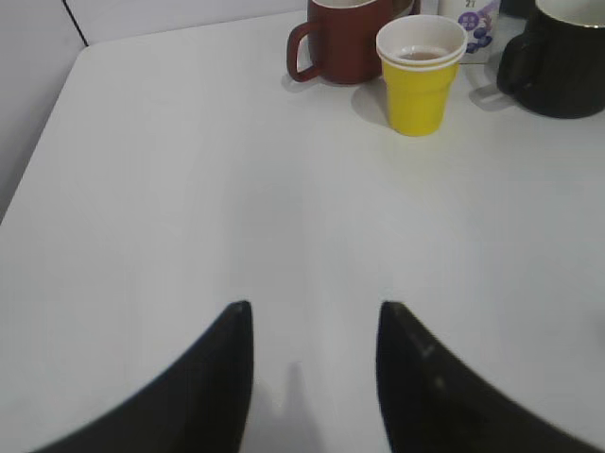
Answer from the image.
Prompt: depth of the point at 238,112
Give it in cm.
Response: 47.9

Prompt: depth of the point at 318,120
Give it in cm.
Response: 45.4

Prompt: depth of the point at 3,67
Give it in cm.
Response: 49.6

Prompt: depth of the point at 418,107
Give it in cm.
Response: 39.1

